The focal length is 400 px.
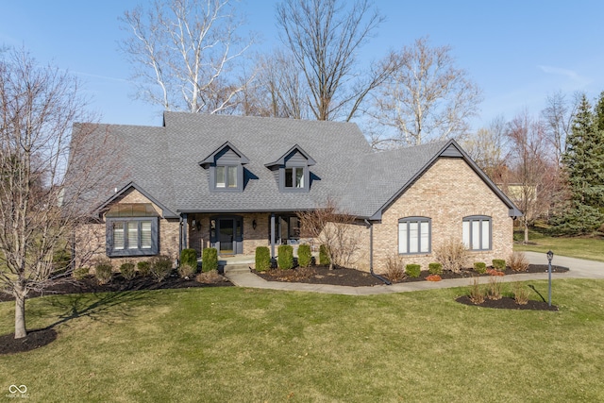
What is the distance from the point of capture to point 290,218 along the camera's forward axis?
75.2ft

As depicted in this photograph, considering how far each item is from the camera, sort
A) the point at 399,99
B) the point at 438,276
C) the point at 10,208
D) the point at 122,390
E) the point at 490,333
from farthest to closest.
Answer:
1. the point at 399,99
2. the point at 438,276
3. the point at 490,333
4. the point at 10,208
5. the point at 122,390

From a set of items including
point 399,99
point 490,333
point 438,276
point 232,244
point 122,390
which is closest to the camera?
point 122,390

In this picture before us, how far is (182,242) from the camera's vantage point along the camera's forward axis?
1928 centimetres

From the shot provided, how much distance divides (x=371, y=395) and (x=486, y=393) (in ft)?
7.46

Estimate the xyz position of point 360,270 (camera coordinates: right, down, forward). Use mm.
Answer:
(2719, 3228, 18812)

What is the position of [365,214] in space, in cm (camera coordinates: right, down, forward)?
(286, 59, 1803)

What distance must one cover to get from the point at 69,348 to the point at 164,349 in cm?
229

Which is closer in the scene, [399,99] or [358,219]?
[358,219]

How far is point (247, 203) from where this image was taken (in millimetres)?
20406

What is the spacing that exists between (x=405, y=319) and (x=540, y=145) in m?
41.8

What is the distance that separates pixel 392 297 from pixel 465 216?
25.5 feet

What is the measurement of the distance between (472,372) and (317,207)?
43.7 feet

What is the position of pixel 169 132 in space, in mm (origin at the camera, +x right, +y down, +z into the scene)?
(-7770, -4037, 23531)

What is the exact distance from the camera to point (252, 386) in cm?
794

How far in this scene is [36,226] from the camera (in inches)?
372

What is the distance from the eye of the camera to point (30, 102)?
9.40m

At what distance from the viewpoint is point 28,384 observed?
25.9 ft

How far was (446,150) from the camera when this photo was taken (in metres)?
19.1

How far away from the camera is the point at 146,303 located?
1358 centimetres

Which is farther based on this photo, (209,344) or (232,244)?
(232,244)

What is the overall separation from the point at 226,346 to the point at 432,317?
624 centimetres

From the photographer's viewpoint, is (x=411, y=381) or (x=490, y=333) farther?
(x=490, y=333)
